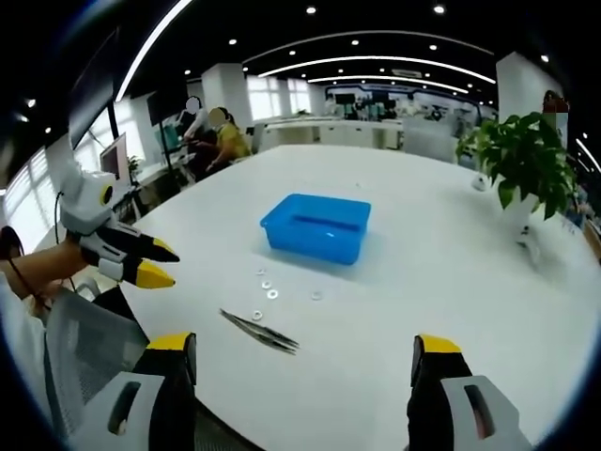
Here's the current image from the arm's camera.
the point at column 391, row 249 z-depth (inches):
12.6
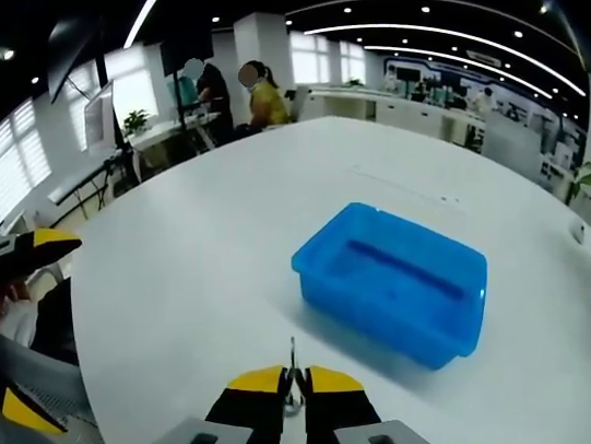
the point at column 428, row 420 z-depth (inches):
4.2
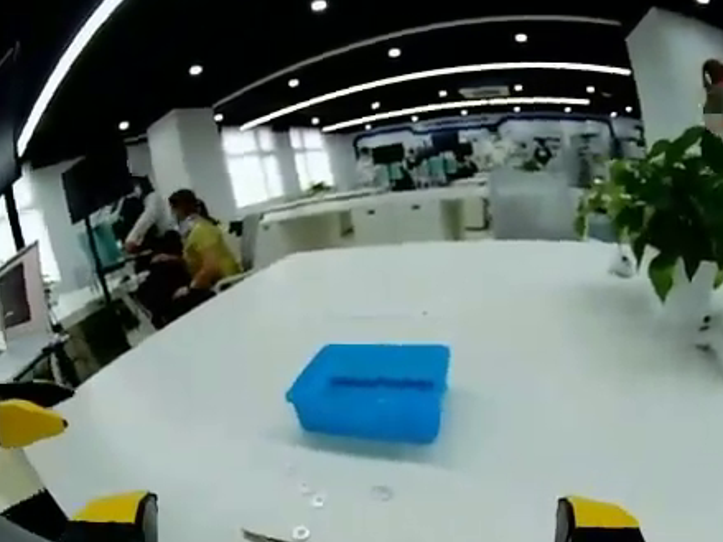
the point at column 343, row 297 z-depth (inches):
29.7
